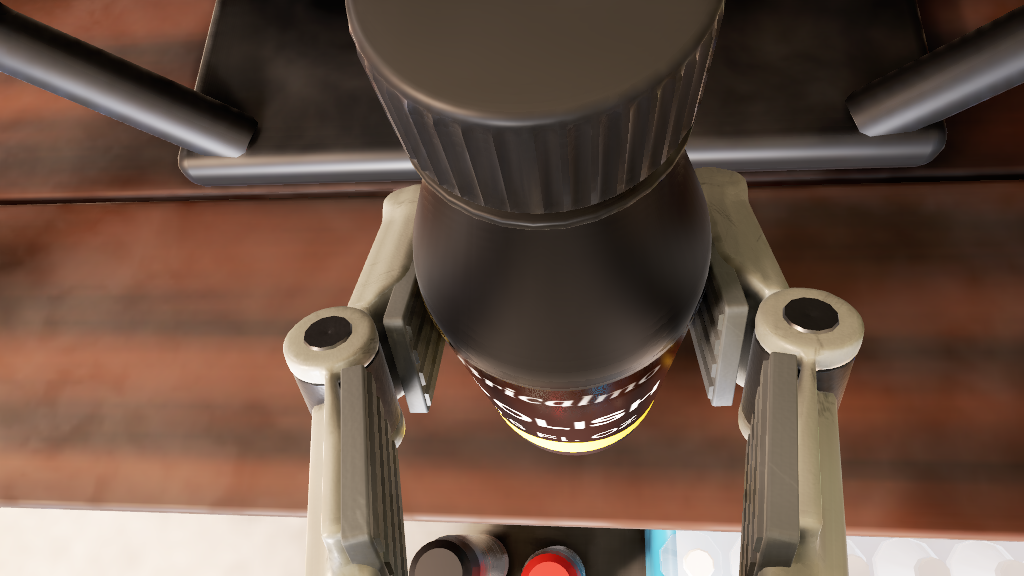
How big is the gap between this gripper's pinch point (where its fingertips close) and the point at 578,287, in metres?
0.053

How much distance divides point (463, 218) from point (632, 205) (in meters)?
0.020

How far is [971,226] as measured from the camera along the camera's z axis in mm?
240

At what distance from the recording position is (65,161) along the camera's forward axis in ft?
0.975

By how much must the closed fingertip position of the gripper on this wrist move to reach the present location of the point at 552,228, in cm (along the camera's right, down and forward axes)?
(-0.6, 0.0, -6.8)

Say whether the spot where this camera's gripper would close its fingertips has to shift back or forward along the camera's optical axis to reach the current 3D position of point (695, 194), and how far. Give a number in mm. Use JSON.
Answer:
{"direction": "back", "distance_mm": 43}

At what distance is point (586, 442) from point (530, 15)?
0.417 ft

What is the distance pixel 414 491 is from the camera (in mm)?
229

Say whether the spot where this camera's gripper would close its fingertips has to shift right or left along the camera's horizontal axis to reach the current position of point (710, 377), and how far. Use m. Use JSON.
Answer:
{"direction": "right", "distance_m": 0.025}

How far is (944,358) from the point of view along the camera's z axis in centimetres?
22.5

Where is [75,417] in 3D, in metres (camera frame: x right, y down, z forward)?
(-0.169, 0.050, 0.253)

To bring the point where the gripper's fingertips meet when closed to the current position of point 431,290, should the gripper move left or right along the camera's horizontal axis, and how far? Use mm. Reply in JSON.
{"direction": "left", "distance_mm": 23}

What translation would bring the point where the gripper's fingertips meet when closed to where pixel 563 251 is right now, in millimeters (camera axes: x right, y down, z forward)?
(-4, 2, -58)

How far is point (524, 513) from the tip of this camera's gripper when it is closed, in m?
0.119

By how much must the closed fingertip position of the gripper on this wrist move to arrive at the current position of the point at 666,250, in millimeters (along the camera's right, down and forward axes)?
(10, 1, -49)

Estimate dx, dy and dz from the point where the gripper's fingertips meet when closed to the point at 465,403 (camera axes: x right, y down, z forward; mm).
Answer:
(-27, 48, 102)

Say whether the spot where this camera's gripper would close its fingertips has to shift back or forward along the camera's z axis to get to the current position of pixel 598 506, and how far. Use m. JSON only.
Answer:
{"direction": "forward", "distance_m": 0.084}

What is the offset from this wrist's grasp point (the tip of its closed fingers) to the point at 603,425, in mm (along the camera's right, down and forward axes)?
(10, 36, 8)

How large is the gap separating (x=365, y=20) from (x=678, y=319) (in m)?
0.064

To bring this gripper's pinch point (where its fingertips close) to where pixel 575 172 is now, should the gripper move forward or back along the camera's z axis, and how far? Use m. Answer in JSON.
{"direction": "back", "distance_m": 0.077}
